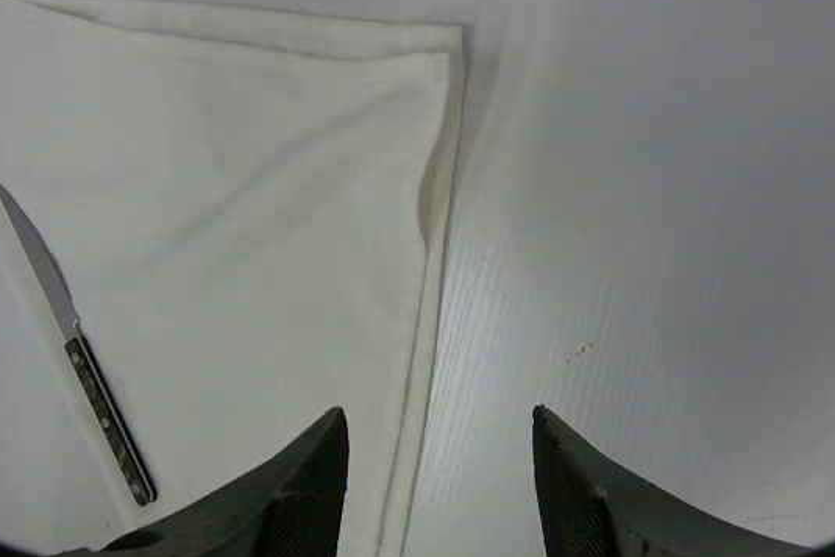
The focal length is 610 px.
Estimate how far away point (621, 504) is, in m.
0.09
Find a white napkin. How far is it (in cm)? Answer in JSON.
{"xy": [228, 172], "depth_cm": 32.1}
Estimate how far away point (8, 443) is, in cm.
44.2
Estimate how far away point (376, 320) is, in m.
0.30
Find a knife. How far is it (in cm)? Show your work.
Position in the image: (49, 273)
Edges: (12, 196), (147, 503)
Size in the image = √((147 − 12)² + (503 − 196)²) = 335 px
Actual size ≈ 22.1 cm
Distance = focal length × actual size ÷ size in the image = 610 × 22.1 ÷ 335 = 40.2 cm
